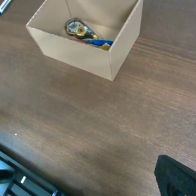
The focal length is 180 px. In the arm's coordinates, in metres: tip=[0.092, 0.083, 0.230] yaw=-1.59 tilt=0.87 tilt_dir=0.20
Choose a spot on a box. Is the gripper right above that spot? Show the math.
Box: pixel (84, 38)
Where the gripper would land: (106, 170)
Error right in the picture ~ -0.034 m
Error up in the picture ~ 0.300 m
Picture right, in the arm's axes = (cos(yaw), sin(yaw)) = (cos(-1.59), sin(-1.59)) = (-0.019, -1.000)
Picture up, in the arm's axes = (-sin(yaw), cos(yaw)) = (1.000, -0.019)
Move = error right * picture right + error up * picture up = -0.034 * (-0.019, -1.000) + 0.300 * (1.000, -0.019) = (0.301, 0.028) m
Goal = tip + move = (0.092, 0.083) + (0.301, 0.028) = (0.393, 0.111) m
Length of the move = sqrt(0.301**2 + 0.028**2) = 0.302 m
Lined up (within 0.02 m)? 0.302 >= 0.02, so no
